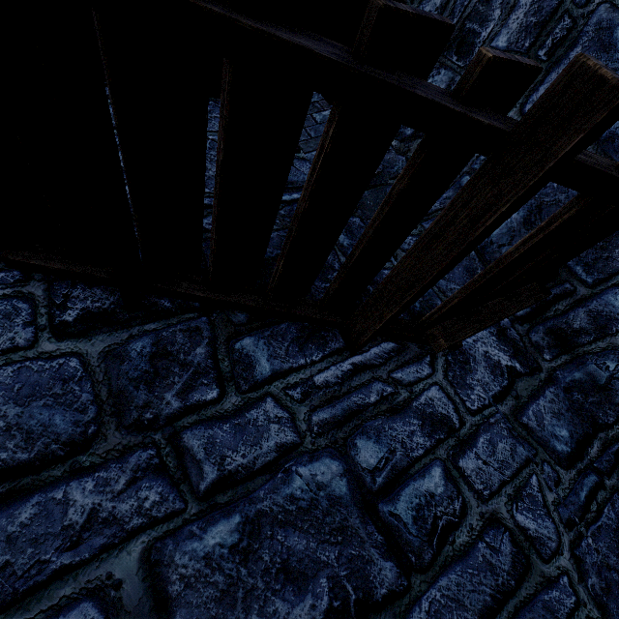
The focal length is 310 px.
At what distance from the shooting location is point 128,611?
1.28 m

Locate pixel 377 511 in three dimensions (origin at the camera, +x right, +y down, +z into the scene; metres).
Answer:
(0.39, 1.15, 1.77)

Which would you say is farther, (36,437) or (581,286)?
(581,286)

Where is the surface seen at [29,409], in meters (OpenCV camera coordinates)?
(-1.37, 0.49, 1.52)

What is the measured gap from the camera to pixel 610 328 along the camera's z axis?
2.67 meters

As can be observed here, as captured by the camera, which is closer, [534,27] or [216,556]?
[216,556]

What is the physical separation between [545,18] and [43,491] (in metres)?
4.58

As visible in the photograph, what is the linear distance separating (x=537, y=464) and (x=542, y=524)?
384 millimetres

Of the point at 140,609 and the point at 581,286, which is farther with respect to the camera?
the point at 581,286

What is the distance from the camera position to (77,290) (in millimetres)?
1881

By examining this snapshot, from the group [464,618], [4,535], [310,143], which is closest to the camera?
[4,535]

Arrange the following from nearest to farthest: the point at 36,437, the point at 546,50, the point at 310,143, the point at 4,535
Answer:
1. the point at 4,535
2. the point at 36,437
3. the point at 546,50
4. the point at 310,143

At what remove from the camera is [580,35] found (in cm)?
237

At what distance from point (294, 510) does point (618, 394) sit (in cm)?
295

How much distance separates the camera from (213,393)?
182cm

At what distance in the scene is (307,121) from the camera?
362 centimetres

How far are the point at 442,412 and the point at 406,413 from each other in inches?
12.1

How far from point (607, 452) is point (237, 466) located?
299cm

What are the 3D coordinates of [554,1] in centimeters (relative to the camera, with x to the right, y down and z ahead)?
(193, -243, 244)

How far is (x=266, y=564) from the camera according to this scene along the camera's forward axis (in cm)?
150

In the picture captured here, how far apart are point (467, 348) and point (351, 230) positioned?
1.48m

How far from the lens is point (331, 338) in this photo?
7.47 ft

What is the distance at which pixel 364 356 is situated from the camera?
2283 millimetres
